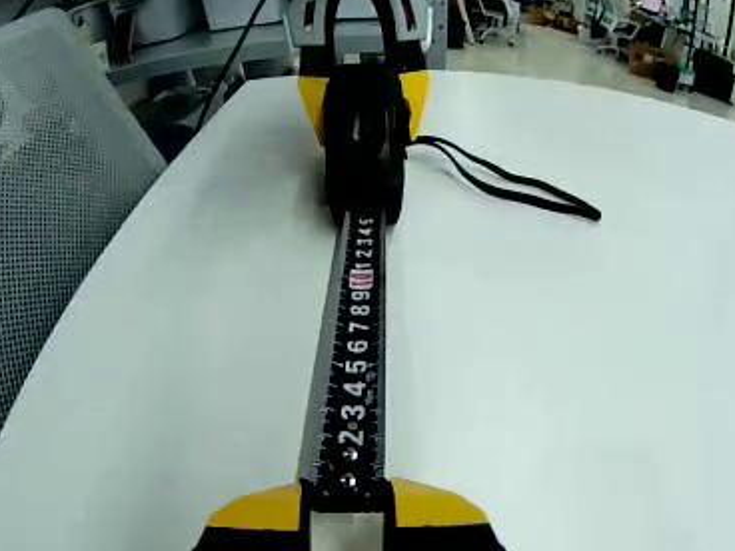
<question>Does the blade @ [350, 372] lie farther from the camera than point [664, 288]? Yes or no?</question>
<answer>no</answer>
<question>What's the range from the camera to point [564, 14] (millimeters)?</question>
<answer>4568 millimeters</answer>
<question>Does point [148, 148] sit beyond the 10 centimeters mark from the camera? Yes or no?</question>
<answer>yes</answer>
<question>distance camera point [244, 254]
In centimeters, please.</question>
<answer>23.7 centimeters</answer>
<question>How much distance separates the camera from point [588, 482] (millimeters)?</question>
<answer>134 millimeters</answer>
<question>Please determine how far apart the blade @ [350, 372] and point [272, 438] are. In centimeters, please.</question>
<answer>4.1 centimeters</answer>
